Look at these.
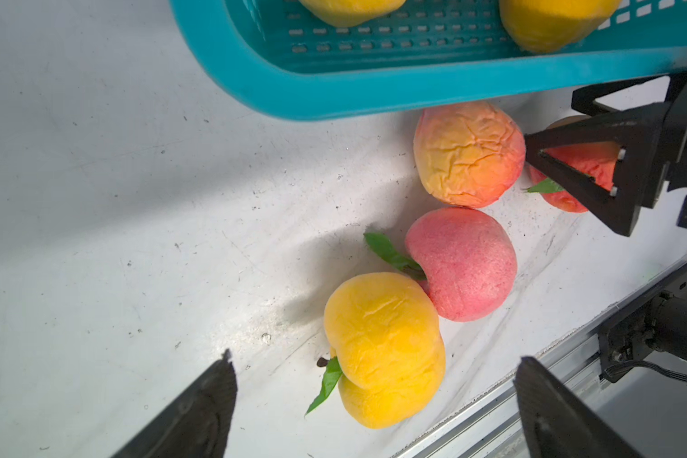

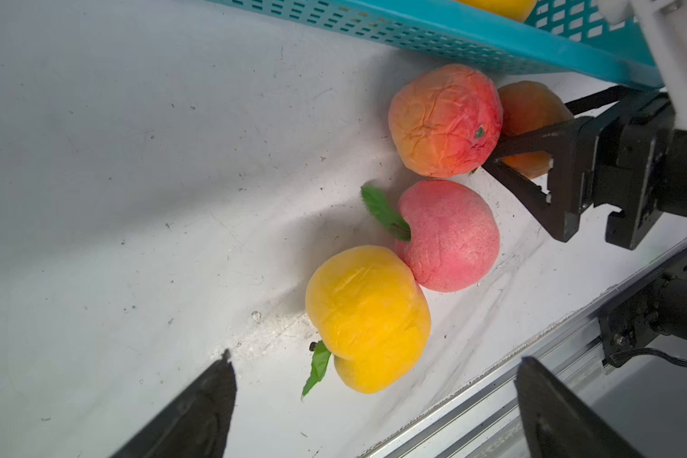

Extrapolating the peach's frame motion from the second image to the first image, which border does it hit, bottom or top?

bottom

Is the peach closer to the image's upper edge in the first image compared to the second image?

no

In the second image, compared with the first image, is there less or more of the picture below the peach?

more

